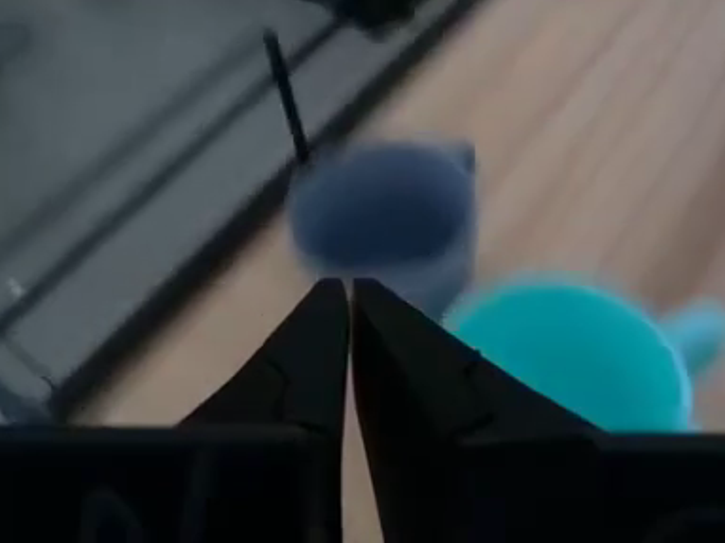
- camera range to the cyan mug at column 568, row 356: 25.3 cm.
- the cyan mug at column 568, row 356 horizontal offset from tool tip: 10.2 cm to the right.
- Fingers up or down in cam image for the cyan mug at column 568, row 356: Down.
